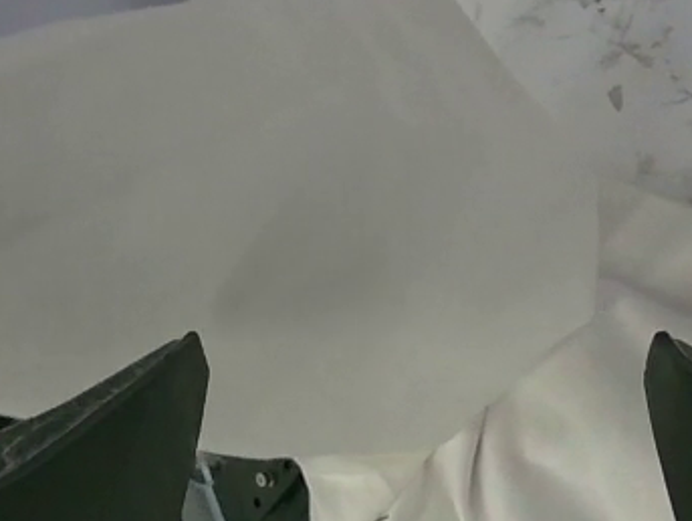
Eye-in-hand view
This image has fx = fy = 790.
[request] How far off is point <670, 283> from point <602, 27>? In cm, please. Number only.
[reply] 10.9
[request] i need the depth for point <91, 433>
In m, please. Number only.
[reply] 0.105
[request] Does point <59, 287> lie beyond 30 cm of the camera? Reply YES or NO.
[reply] NO
